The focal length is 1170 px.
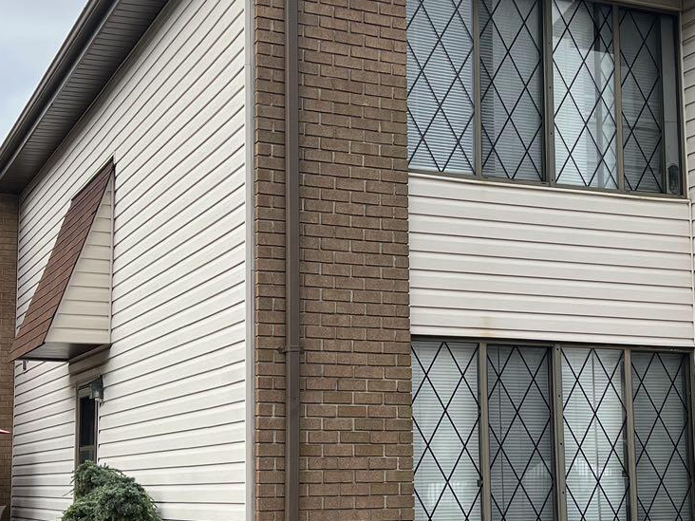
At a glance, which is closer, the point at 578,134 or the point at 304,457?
the point at 304,457

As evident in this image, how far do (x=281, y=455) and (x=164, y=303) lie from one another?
105 inches

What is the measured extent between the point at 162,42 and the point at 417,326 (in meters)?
3.76

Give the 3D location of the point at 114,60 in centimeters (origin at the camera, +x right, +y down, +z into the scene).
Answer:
(-231, -198, 1178)

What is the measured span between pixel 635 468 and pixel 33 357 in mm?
7119

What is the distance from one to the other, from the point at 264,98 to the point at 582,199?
2.70 m

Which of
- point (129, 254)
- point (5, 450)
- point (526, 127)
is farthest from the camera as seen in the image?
point (5, 450)

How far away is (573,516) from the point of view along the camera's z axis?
28.6 ft

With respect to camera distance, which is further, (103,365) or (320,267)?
(103,365)

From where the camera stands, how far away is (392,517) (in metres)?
7.93

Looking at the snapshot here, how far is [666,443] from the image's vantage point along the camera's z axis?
9176 millimetres

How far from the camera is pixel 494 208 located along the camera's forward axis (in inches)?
347

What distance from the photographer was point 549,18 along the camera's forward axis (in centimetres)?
936

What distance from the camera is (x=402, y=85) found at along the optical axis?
861 cm

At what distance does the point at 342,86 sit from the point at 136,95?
3.45 meters

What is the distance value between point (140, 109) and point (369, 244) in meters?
3.67

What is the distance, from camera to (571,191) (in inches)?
358

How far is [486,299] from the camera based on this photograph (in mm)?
8664

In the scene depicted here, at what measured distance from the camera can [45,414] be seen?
14065 mm

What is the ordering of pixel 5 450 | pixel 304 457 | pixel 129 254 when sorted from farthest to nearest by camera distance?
1. pixel 5 450
2. pixel 129 254
3. pixel 304 457

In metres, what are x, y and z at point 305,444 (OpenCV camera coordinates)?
(-0.28, 1.22, 7.75)

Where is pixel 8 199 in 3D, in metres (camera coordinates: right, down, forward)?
(-4.65, -0.83, 16.21)

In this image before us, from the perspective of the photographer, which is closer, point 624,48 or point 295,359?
point 295,359
